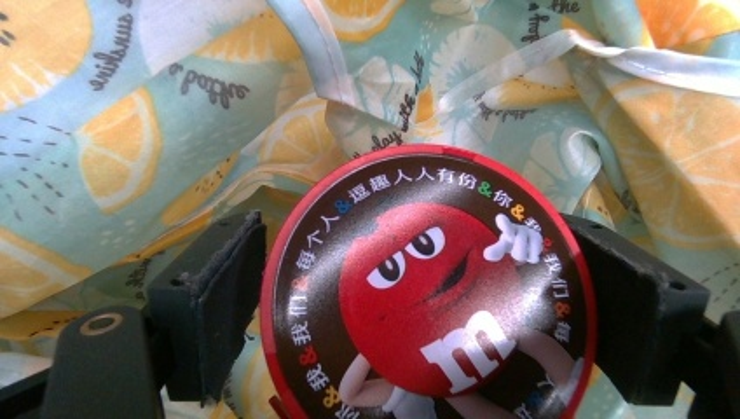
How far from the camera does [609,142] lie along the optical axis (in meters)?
0.115

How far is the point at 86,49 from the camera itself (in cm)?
8.8

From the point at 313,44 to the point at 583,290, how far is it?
69 millimetres

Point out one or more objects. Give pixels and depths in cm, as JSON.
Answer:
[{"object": "lemon-print cloth", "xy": [175, 131], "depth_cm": 8.0}, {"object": "round red-rimmed tin lid", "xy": [428, 295], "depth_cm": 6.9}]

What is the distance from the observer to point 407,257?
0.231ft

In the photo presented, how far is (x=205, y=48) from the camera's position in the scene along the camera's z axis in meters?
0.081

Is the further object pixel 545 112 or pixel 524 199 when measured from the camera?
pixel 545 112

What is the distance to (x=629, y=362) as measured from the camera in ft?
0.222

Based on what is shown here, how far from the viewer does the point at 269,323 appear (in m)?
0.067

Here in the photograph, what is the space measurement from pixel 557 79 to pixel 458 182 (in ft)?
0.269

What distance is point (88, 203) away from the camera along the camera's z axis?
0.079 meters

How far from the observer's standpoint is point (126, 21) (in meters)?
0.087

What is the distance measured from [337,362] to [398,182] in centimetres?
3.5

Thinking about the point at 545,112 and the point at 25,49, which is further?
the point at 545,112

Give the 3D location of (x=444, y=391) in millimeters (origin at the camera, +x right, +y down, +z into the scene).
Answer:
(13, 32, 65)

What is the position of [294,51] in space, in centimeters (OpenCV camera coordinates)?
(-1.6, -3.4, 8.0)

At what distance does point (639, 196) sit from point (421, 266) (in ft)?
0.280

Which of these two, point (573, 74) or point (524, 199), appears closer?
point (524, 199)
